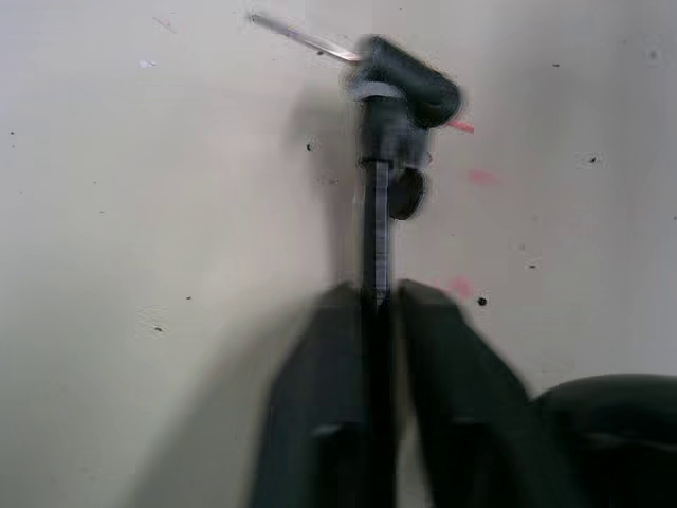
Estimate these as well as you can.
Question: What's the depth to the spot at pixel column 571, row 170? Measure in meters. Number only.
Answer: 0.127

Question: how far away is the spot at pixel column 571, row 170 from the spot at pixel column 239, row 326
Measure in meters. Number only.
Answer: 0.108

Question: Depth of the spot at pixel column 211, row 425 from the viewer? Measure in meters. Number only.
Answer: 0.089

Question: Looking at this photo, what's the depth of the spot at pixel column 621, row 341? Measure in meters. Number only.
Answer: 0.106

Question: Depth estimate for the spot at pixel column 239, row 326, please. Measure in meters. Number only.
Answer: 0.097

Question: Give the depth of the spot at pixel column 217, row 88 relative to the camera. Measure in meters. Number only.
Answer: 0.122

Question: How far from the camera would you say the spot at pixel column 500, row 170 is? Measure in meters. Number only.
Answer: 0.125

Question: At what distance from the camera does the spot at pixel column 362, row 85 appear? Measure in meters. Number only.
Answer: 0.097

